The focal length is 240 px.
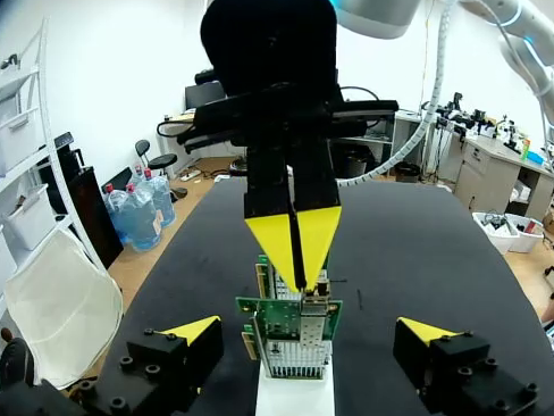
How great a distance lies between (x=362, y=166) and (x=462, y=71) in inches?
73.71

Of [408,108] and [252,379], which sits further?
[408,108]

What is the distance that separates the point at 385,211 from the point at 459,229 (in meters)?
0.182

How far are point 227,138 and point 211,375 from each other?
0.809ft

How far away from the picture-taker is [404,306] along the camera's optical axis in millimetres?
277

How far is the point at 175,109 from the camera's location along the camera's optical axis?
2.752 metres

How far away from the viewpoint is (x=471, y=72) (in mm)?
1818

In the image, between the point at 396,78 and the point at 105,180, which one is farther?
the point at 396,78

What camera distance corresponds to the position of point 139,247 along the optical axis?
1.634 metres

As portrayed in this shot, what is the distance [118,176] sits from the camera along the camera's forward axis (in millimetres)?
1959

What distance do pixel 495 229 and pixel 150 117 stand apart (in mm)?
3502

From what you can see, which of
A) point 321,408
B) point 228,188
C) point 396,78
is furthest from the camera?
point 396,78

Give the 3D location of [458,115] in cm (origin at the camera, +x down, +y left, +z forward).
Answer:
(-83.8, -146.5, 146.7)

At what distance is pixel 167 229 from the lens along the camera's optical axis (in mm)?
1876

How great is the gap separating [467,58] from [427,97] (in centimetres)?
82.9

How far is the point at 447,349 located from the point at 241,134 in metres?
0.154

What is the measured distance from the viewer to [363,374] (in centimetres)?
20.4

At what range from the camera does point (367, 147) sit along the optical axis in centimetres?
257.2

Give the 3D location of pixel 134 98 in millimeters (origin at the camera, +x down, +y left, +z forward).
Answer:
(-1182, 1530, 2008)

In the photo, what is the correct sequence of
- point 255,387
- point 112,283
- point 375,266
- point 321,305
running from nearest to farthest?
point 321,305, point 255,387, point 375,266, point 112,283

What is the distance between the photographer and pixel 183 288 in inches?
13.29

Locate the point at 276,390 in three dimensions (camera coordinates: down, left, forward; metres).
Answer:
(0.185, 0.007, 0.193)
